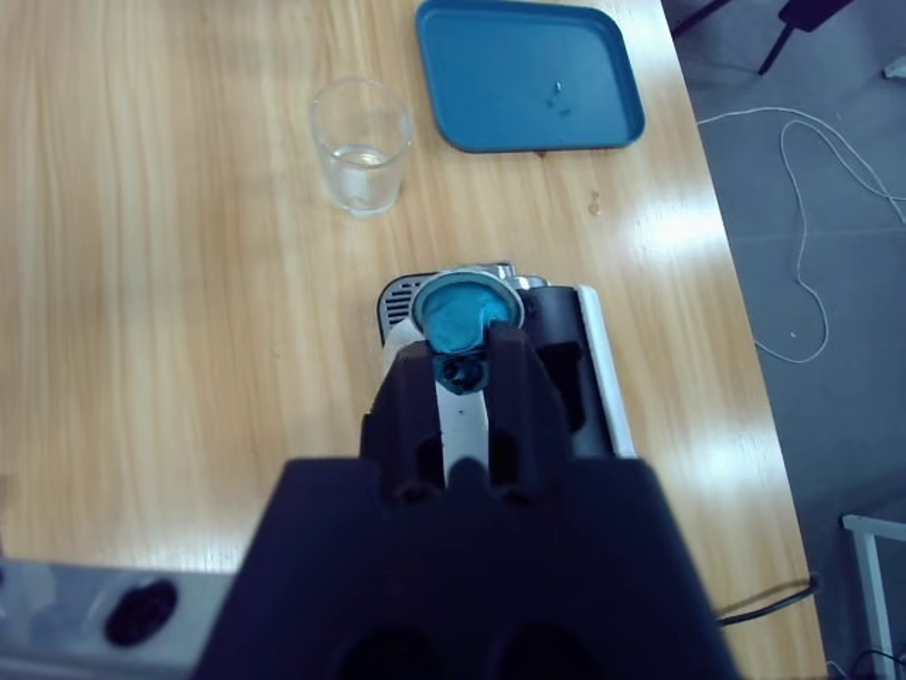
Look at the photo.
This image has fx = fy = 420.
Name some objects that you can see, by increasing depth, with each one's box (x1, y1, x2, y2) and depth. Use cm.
- clear glass cup: [310, 78, 413, 217]; 38.4 cm
- blue tray: [416, 0, 644, 153]; 43.5 cm
- black cable: [718, 572, 822, 626]; 44.0 cm

